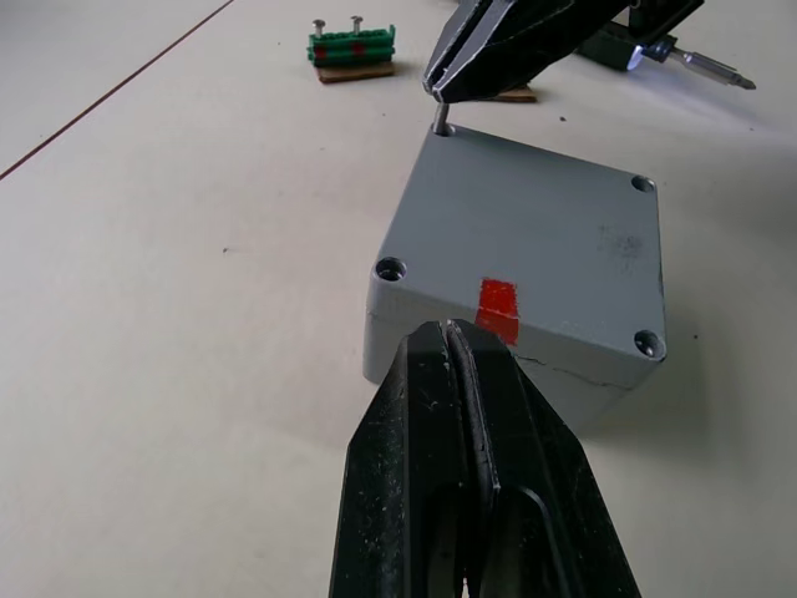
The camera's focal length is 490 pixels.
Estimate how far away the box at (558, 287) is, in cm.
12.9
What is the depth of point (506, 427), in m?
0.064
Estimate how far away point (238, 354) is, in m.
0.170
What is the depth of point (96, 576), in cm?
13.1
